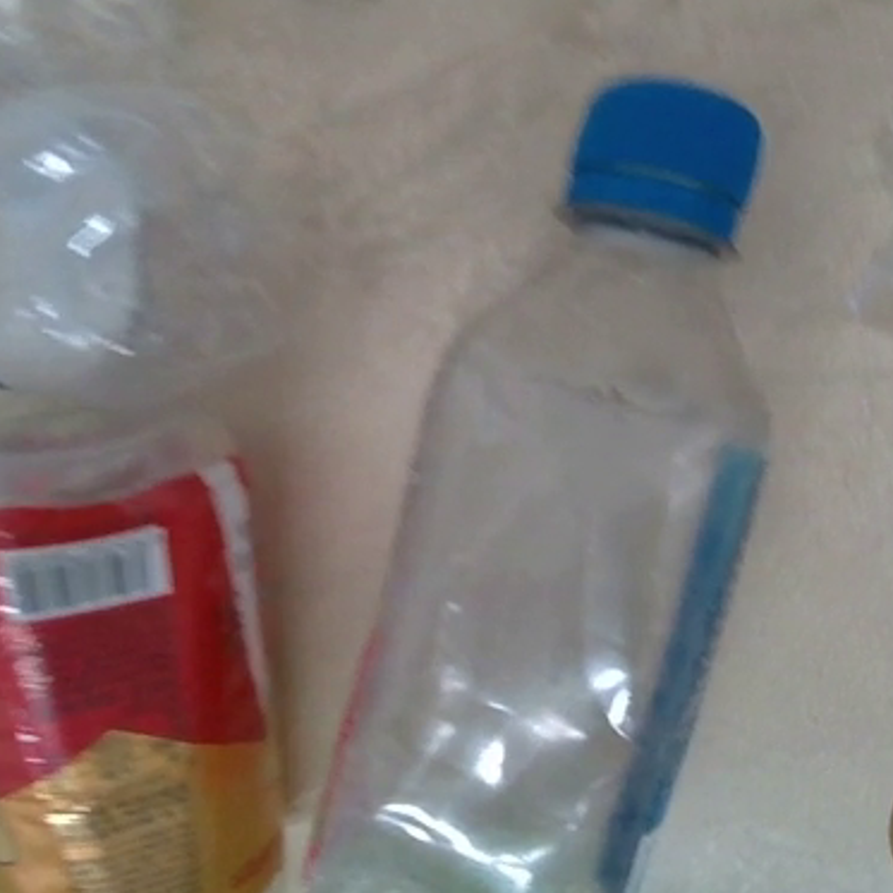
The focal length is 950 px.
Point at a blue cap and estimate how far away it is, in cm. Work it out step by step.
Location: (669, 154)
Edge pixels: (579, 139), (755, 176)
Span in the image = sqrt((755 - 579)^2 + (176 - 139)^2) = 180 px
Real span: about 2.9 cm
Depth = focal length * real span / span in the image = 950 * 2.9 / 180 = 15.3 cm
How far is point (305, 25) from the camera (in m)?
0.208
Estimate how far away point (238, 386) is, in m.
0.212
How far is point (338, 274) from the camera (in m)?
0.206
